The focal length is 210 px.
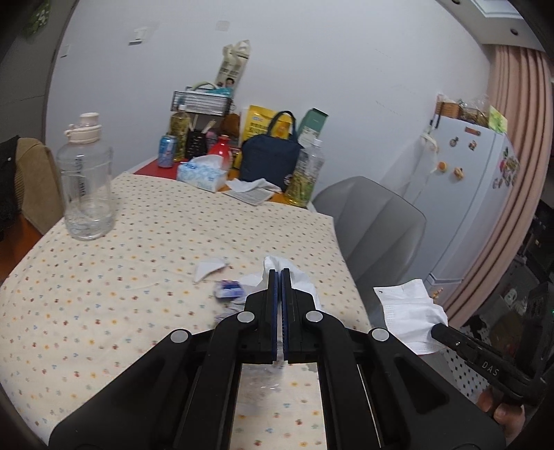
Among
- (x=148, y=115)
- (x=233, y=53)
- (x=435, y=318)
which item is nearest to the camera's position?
(x=435, y=318)

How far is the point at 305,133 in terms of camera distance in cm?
93.9

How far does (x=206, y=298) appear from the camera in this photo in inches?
11.54

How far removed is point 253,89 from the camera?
2.873ft

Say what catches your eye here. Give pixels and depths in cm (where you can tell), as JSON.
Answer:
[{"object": "large clear jug", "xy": [85, 183]}, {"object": "navy bag", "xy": [270, 159], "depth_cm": 71.6}, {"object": "crumpled white tissue", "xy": [294, 277]}, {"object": "white paper scrap", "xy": [207, 268], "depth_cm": 33.0}, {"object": "tissue box", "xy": [204, 174], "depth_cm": 58.1}, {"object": "flowered tablecloth", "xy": [121, 277], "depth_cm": 26.0}]

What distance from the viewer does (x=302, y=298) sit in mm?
94

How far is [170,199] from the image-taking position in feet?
1.641

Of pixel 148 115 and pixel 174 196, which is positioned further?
pixel 148 115

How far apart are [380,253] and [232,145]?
75.2 centimetres

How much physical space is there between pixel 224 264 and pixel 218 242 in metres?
0.090

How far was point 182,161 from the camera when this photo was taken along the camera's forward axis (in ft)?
2.606

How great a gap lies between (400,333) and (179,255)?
0.358m

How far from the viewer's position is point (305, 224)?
0.608m

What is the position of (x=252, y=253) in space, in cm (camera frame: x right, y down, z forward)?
(-5.0, 6.3, 42.4)

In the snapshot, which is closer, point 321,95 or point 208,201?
point 208,201

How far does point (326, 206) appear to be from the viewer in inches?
33.17

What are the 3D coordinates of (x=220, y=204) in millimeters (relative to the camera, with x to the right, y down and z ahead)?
(-153, -46, 563)

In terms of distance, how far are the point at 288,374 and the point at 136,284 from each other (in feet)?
0.835
